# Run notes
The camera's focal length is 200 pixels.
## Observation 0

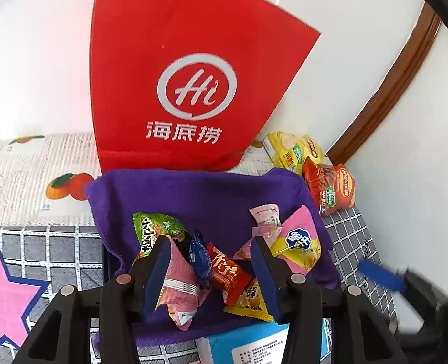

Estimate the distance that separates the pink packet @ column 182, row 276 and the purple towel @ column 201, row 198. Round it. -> Approx. 13 centimeters.
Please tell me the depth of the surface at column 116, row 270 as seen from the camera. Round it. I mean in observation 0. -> Approx. 17 centimeters.
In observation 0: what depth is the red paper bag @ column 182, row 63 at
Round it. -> Approx. 16 centimeters.
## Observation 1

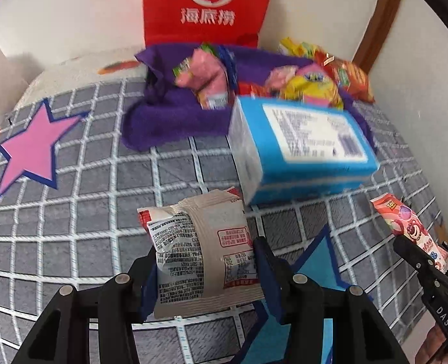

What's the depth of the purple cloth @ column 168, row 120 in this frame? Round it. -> Approx. 18 centimeters.
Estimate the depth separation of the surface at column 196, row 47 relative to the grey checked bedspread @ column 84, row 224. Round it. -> Approx. 15 centimeters.
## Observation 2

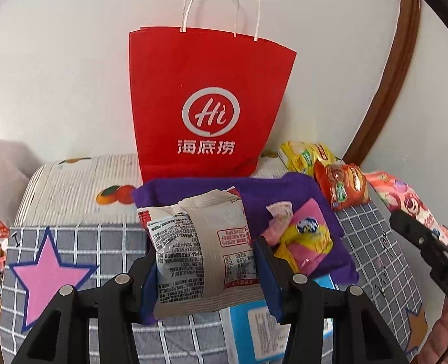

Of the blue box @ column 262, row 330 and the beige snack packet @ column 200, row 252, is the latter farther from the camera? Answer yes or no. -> No.
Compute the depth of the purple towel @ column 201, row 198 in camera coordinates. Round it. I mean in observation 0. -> Approx. 28 centimeters.
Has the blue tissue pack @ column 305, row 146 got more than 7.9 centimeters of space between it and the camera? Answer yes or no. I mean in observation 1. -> Yes.
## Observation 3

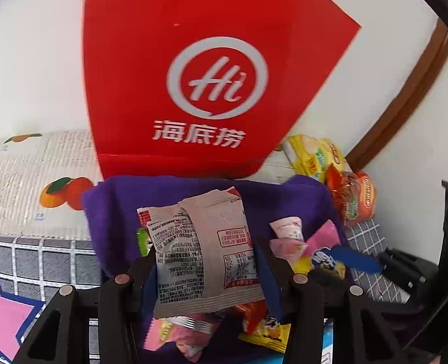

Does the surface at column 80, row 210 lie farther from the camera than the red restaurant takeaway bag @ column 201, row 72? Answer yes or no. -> Yes.
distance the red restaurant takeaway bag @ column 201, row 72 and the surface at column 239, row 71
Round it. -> Approx. 3 centimeters.
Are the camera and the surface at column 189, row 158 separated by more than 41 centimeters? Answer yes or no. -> No.
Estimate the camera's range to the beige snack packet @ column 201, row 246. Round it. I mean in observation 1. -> Approx. 10 centimeters.
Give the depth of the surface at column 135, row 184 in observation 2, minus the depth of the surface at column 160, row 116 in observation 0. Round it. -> 15 centimeters.
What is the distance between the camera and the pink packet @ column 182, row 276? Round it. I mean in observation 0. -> Approx. 16 centimeters.
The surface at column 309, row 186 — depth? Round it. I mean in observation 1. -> Approx. 17 centimeters.
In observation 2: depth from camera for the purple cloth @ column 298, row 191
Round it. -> Approx. 39 centimeters.
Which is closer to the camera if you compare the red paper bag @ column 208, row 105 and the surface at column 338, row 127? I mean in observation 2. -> The red paper bag @ column 208, row 105.
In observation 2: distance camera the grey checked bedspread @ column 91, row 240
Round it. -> Approx. 25 centimeters.
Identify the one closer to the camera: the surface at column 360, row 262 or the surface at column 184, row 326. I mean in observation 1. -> The surface at column 184, row 326.
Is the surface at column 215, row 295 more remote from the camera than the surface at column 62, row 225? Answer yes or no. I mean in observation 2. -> No.
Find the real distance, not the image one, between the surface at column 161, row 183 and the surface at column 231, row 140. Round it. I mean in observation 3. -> Approx. 9 centimeters.
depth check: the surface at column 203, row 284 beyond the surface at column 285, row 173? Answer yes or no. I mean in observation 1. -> No.
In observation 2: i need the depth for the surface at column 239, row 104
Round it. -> Approx. 27 centimeters.
